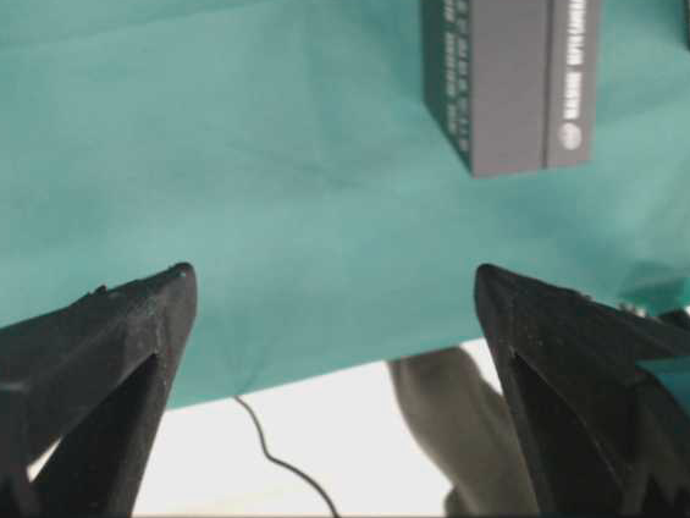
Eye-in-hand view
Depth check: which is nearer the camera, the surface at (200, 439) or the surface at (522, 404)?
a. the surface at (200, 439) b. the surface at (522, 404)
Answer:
b
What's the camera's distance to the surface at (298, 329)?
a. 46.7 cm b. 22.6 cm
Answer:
a
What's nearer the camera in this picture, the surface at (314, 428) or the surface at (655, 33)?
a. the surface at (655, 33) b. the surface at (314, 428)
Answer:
a
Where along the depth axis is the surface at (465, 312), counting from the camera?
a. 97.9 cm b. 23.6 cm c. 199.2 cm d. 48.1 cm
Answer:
d
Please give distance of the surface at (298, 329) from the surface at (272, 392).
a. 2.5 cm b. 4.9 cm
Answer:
b
